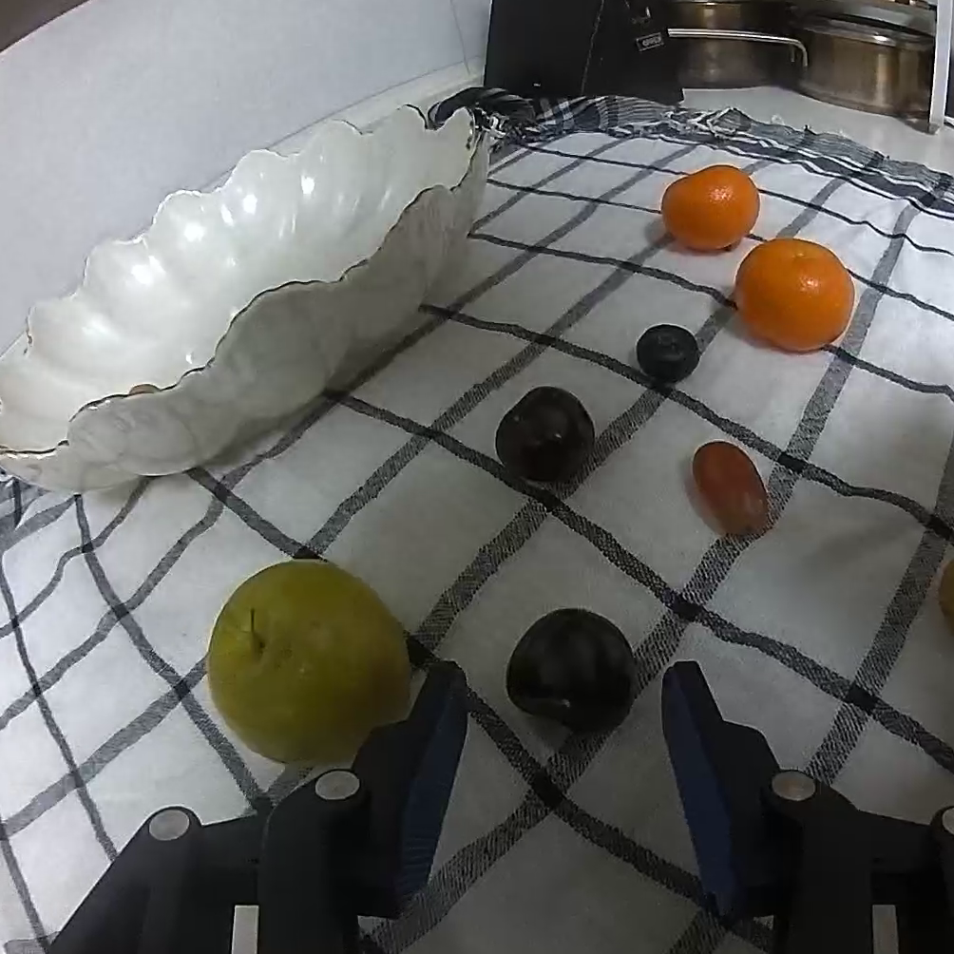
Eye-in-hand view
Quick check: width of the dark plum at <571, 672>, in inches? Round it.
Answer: 1
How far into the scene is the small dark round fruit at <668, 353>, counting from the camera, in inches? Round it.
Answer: 7
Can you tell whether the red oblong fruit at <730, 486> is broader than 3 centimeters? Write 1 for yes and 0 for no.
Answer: 0
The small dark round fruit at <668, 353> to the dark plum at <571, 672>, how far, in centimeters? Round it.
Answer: 12
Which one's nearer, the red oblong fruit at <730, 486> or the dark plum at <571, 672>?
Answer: dark plum
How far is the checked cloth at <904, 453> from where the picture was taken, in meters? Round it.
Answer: 0.16
